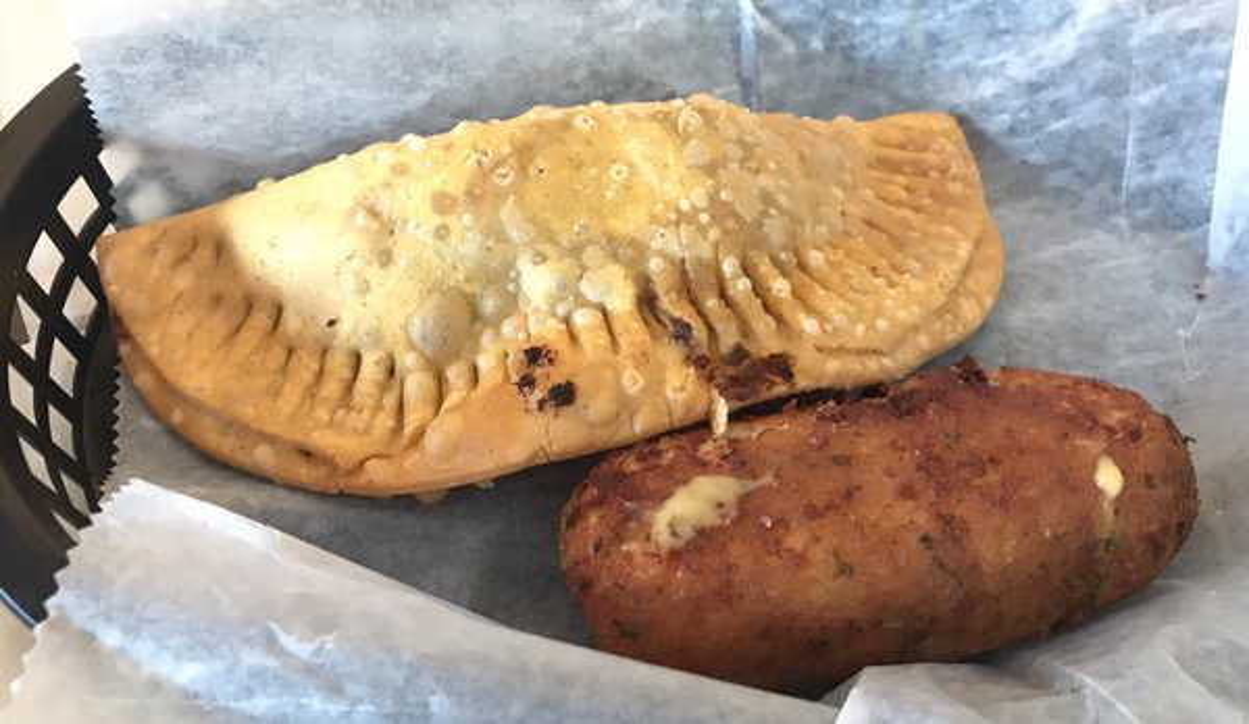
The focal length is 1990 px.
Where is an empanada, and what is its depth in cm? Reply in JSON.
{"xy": [550, 290], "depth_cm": 34.0}
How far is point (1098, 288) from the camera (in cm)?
38.9
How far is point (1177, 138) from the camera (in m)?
0.399
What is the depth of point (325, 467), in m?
0.335
